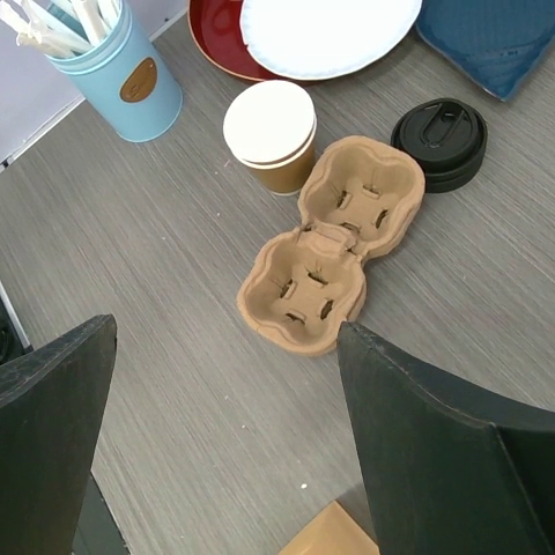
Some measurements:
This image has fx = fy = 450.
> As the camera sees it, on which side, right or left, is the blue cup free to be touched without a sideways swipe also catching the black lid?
left
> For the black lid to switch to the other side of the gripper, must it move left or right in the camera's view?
left
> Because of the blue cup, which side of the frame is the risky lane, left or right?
left
